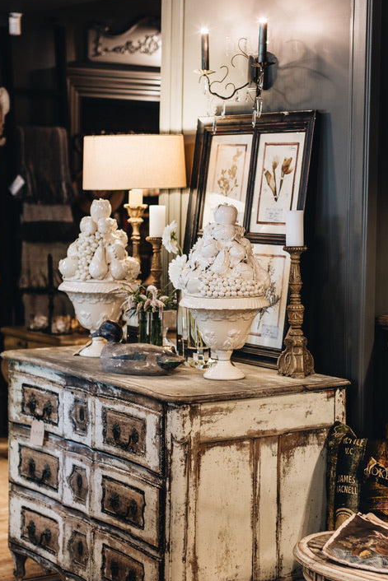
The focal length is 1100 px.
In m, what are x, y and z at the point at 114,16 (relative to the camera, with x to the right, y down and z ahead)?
(-0.51, -1.77, 7.12)

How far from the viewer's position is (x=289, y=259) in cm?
394

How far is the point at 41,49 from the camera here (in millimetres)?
7068

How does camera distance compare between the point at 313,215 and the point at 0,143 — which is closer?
the point at 313,215

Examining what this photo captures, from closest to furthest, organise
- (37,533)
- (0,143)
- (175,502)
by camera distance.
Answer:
(175,502)
(37,533)
(0,143)

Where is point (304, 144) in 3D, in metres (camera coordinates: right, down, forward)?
(0.40, -0.52, 3.93)

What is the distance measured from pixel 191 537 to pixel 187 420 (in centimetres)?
38

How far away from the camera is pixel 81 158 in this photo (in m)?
7.01

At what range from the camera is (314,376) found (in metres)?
3.79

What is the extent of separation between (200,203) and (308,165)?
0.64 m

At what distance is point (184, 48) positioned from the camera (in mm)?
4591

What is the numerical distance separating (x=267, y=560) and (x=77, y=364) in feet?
3.26

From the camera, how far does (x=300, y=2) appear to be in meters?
3.98

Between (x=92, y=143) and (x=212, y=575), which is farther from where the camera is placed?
(x=92, y=143)

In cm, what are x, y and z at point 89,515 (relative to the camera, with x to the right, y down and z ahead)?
(-37, 79, 390)

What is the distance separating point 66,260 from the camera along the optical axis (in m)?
4.31

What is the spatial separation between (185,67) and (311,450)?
5.81 feet

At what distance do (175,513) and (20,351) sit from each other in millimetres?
1185

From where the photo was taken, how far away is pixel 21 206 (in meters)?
7.16

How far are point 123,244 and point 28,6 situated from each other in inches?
112

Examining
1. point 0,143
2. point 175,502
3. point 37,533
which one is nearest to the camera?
point 175,502

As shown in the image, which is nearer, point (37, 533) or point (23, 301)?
point (37, 533)

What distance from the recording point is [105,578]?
3.82 m
